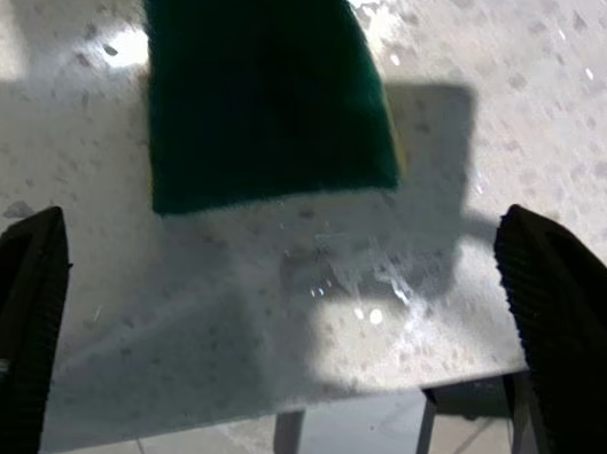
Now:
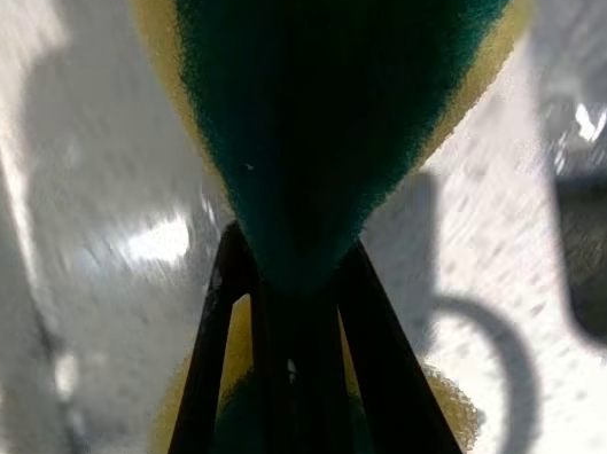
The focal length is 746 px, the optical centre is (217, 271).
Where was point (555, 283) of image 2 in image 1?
out of view
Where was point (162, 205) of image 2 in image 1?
out of view
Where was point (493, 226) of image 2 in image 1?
out of view
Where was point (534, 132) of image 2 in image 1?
out of view
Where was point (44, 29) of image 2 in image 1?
out of view
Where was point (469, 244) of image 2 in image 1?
out of view
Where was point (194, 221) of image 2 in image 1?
out of view
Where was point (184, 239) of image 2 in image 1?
out of view
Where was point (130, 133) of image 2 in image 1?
out of view
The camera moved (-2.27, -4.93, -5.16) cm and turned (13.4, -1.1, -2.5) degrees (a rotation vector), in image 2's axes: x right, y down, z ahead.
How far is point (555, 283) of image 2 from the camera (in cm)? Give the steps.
In image 1: out of view, so can't triangulate
Estimated depth ≈ 20.9 cm
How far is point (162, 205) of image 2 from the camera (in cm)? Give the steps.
In image 1: out of view, so can't triangulate
Estimated depth ≈ 21.6 cm
